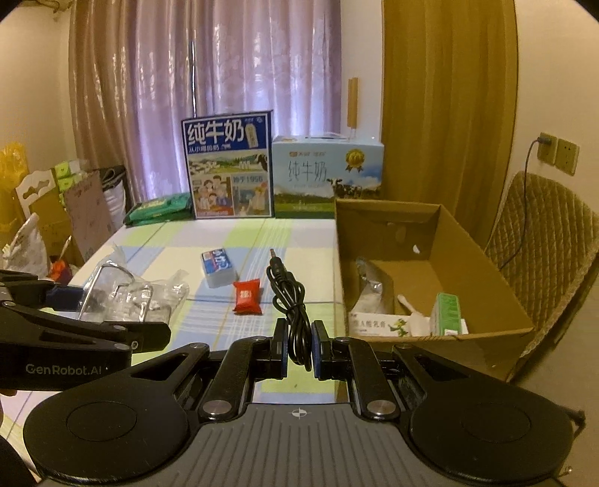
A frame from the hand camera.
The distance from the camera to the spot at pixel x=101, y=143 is one hundred forty-six centimetres.
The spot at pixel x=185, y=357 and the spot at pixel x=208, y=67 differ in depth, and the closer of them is the spot at pixel x=185, y=357.
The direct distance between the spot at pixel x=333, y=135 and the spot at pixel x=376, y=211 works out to thirty-two centimetres.
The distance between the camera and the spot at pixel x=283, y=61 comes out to one hundred twenty-five centimetres.
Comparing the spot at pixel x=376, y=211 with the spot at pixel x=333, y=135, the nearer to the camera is the spot at pixel x=376, y=211.
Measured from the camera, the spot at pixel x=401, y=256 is fifty-four centimetres away.
